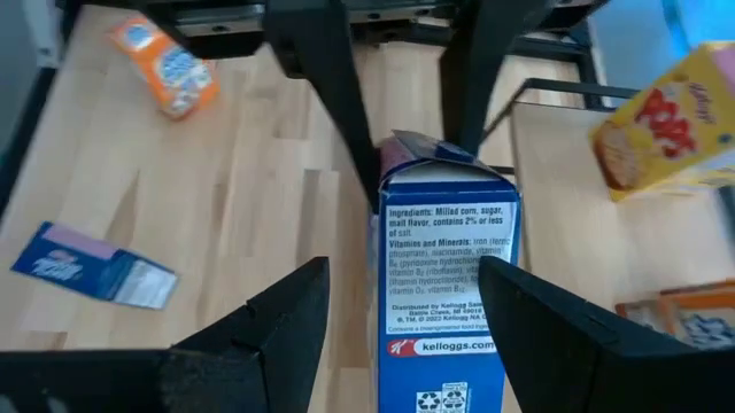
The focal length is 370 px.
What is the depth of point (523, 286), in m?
0.08
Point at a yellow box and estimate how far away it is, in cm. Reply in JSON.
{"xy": [662, 142], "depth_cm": 28.4}
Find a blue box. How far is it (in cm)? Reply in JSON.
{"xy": [67, 258], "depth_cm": 28.4}
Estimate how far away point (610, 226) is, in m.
0.33
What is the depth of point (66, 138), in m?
0.44
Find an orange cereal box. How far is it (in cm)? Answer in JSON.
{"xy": [179, 76], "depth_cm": 41.6}
